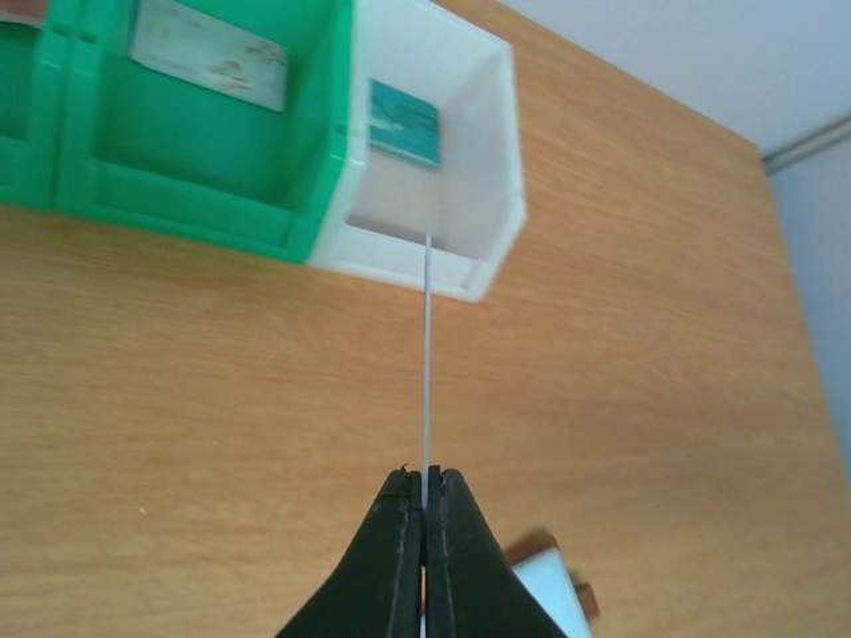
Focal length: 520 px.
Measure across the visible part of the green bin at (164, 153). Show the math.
Actual span ≈ 12.4 cm
Opposite edges: (65, 111), (347, 132)
Span in pixels = √((347 - 65)² + (132 - 111)²) = 283 px
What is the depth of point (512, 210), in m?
0.32
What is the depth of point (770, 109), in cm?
68.1
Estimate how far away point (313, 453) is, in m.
0.29
